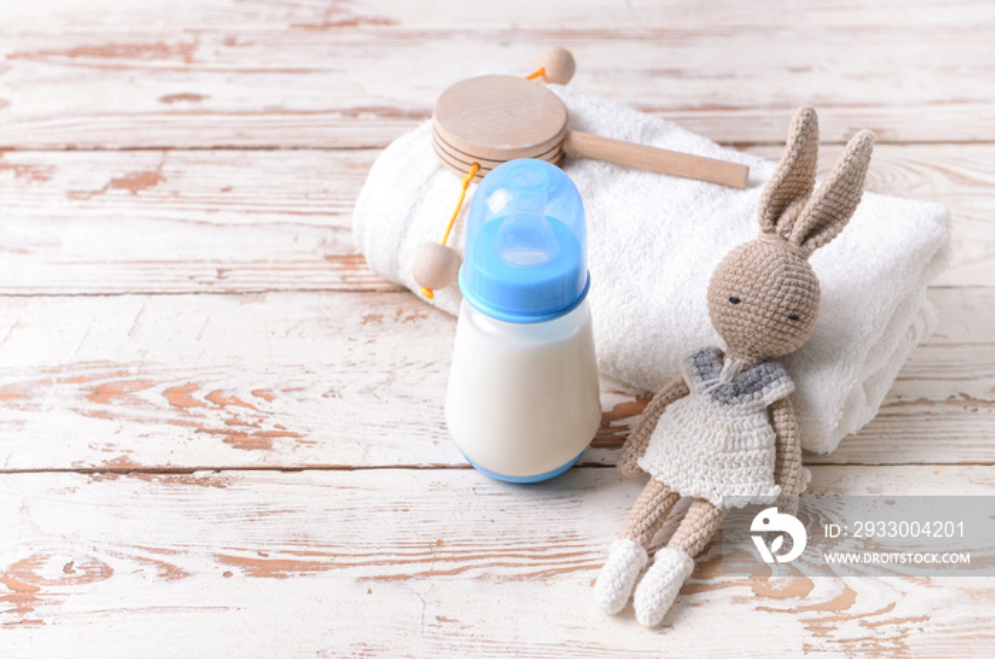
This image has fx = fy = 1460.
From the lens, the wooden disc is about 75.3 centimeters away.
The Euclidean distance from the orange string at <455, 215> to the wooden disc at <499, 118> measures 5.8 centimeters.
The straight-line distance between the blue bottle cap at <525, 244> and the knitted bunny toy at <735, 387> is 11.8 centimeters.
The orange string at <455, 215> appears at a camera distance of 73.8 centimeters.
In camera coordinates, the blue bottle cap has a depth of 63.0 centimeters.
